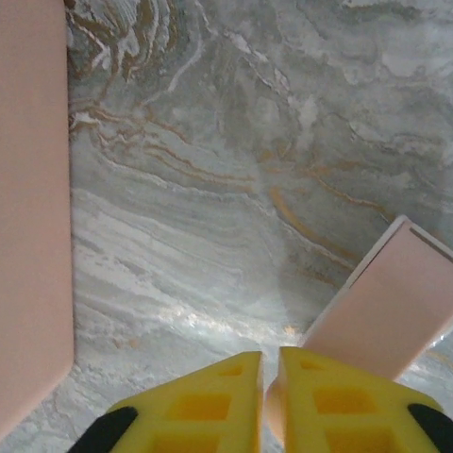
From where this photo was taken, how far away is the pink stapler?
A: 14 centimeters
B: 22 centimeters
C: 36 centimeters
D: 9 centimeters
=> D
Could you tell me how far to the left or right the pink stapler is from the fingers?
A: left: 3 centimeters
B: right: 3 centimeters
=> B
